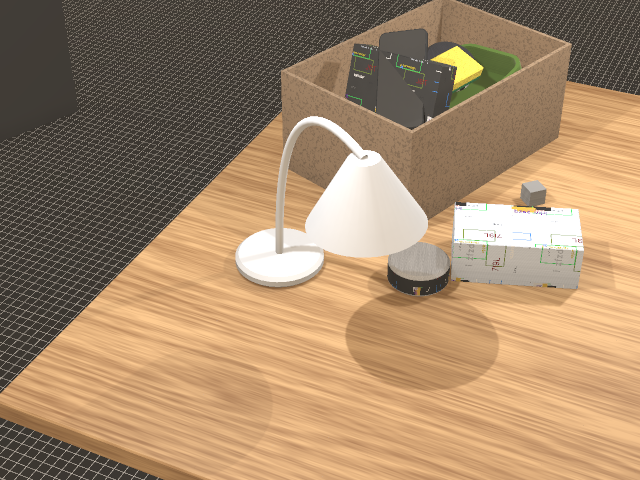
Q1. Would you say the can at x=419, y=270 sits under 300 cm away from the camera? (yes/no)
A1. yes

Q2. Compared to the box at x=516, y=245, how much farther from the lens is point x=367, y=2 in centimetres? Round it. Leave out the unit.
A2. 253

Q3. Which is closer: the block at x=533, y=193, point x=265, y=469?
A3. point x=265, y=469

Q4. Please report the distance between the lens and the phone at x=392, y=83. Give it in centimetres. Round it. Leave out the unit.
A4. 164

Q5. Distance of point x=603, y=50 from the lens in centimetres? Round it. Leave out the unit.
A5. 370

